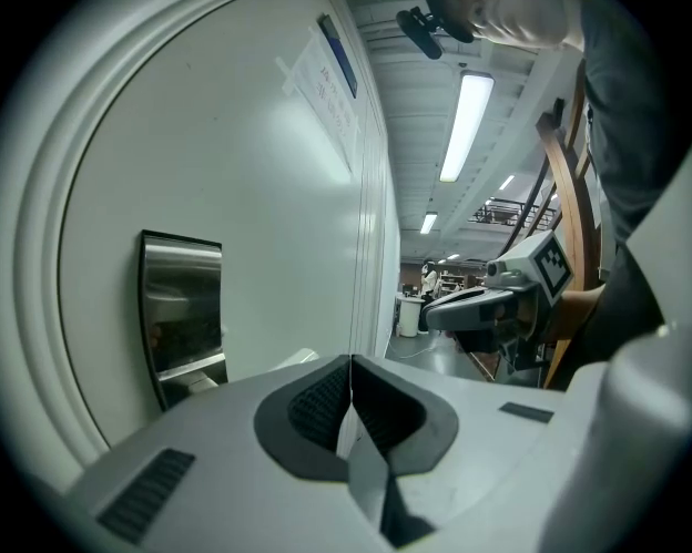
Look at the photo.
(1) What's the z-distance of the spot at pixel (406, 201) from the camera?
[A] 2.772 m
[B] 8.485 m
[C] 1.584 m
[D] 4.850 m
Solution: [A] 2.772 m
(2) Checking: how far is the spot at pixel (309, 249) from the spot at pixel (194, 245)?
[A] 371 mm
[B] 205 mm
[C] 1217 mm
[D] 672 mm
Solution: [B] 205 mm
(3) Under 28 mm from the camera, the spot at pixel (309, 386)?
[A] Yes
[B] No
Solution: [B] No
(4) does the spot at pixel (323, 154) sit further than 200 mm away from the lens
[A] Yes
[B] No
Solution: [A] Yes
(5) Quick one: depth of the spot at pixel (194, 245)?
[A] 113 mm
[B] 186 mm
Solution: [A] 113 mm
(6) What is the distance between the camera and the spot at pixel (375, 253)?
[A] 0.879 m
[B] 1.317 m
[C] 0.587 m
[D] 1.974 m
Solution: [A] 0.879 m
